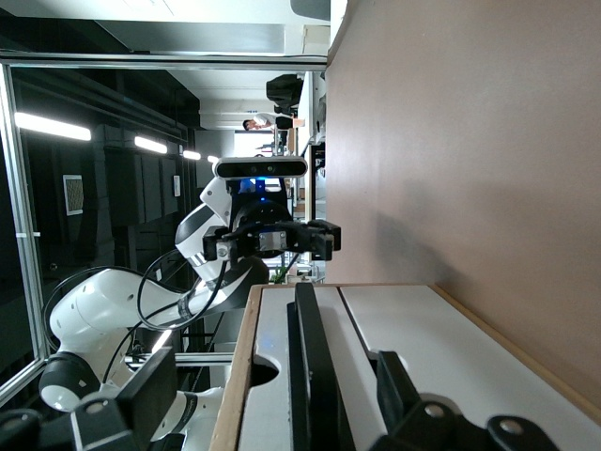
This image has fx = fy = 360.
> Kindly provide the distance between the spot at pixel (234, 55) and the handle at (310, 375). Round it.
roughly 132 cm
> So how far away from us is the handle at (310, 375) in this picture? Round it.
roughly 16 cm
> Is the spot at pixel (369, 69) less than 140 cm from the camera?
yes
